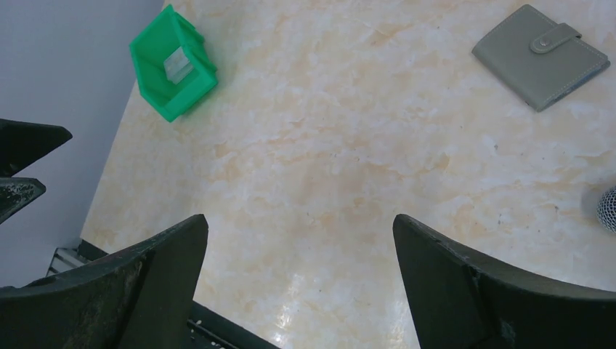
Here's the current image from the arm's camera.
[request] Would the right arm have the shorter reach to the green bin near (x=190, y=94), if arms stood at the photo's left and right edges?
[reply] no
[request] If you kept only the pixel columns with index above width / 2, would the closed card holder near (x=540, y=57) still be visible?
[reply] yes
